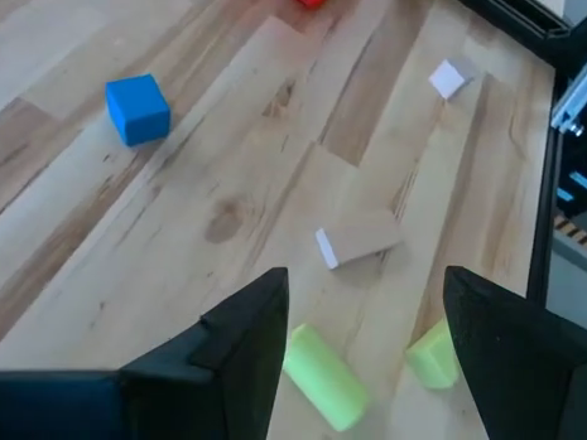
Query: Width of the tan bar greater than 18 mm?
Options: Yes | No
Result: Yes
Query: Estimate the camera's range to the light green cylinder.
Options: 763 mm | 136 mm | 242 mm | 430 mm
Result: 242 mm
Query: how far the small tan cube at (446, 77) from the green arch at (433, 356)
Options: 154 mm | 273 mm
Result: 273 mm
